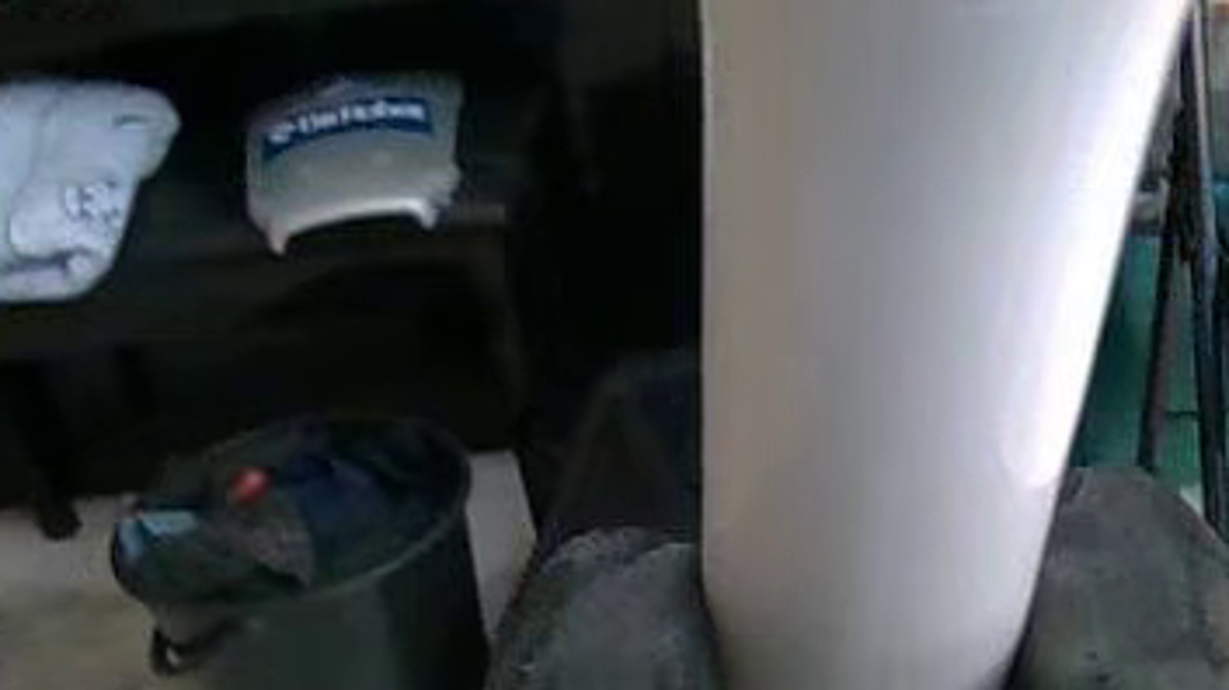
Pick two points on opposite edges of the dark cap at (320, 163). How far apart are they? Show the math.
Actual size ≈ 16.7 cm
Endpoints: (244, 176), (457, 140)
Size in the image = √((457 - 244)² + (176 - 140)²) = 216 px
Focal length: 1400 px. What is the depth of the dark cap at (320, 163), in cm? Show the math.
Distance from the camera = focal length × actual size / size in the image = 1400 × 16.7 / 216 = 108.2 cm
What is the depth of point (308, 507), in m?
1.046
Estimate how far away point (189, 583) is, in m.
1.001
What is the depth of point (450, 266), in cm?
108.5
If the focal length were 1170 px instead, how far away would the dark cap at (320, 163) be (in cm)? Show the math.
Distance from the camera = focal length × actual size / size in the image = 1170 × 16.7 / 216 = 90.5 cm
